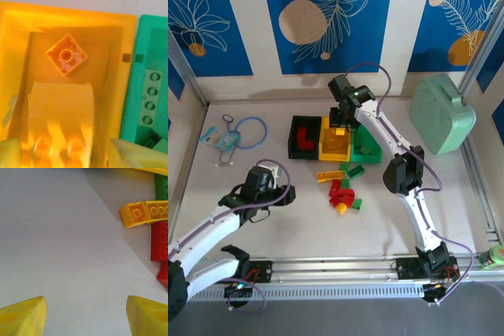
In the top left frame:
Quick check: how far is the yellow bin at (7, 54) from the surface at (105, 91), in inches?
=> approx 4.2 in
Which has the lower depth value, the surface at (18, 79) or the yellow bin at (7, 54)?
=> Should be the yellow bin at (7, 54).
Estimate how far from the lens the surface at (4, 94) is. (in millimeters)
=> Roughly 171 mm.
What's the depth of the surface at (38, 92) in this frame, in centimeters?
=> It's roughly 13.5 cm from the lens.
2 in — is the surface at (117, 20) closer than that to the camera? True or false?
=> False.
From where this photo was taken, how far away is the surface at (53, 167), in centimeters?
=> It's about 12.7 cm away.
